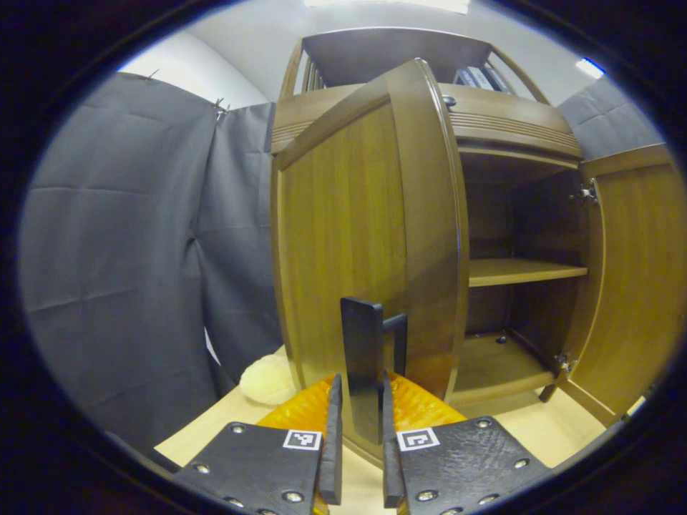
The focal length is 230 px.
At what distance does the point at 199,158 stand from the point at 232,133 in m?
0.10

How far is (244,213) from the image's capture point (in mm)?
374

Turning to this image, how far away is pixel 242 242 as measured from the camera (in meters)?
0.37

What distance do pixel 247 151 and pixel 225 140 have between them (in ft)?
0.25

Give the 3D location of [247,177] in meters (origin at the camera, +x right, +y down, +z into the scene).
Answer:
(-0.181, -0.171, 0.378)

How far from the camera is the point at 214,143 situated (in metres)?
0.38

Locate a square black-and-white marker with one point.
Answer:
(417, 438)

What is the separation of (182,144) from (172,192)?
0.12 metres

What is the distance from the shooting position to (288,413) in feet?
0.26

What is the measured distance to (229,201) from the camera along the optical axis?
1.223ft

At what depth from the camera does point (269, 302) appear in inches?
15.00

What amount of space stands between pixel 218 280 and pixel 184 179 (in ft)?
0.73

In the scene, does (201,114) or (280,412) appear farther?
(201,114)

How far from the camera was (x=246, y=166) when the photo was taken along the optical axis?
1.245 ft

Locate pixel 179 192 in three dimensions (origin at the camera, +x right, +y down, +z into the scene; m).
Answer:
(-0.291, -0.130, 0.315)

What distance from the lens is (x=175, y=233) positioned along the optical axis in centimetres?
30.8
